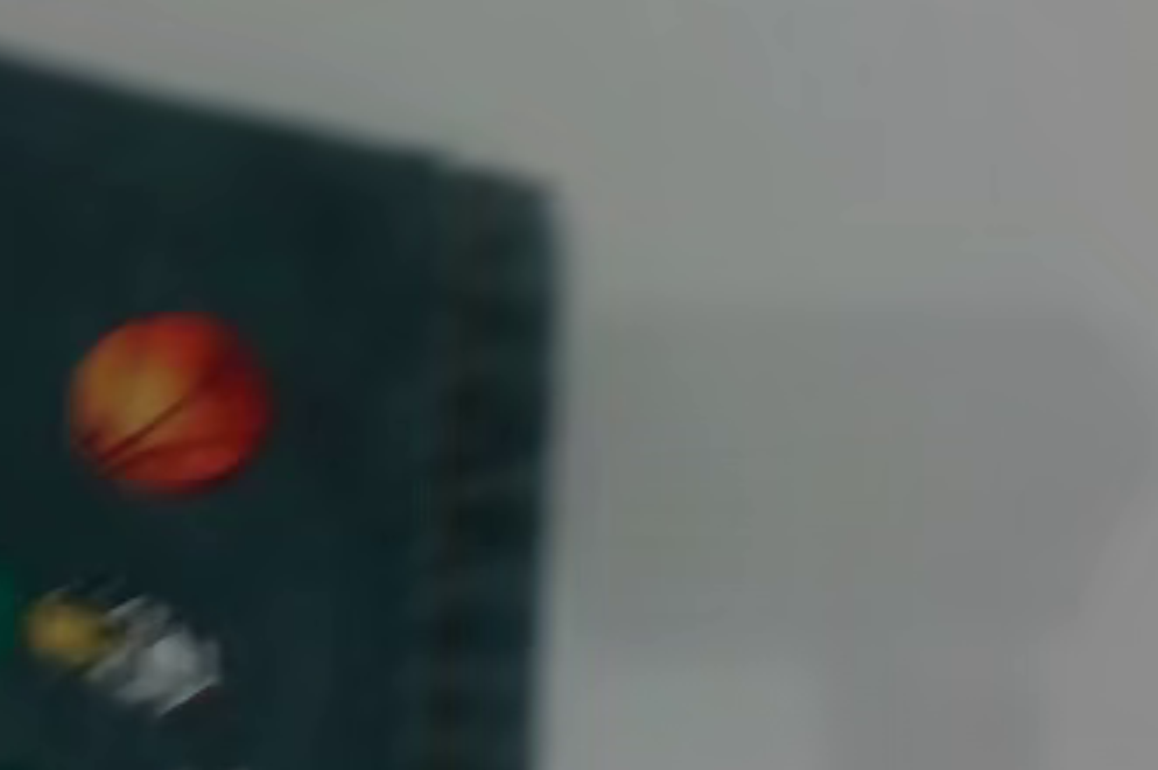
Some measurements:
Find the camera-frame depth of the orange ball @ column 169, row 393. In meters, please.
around 0.314 m
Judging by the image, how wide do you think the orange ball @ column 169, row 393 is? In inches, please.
around 1.1 in
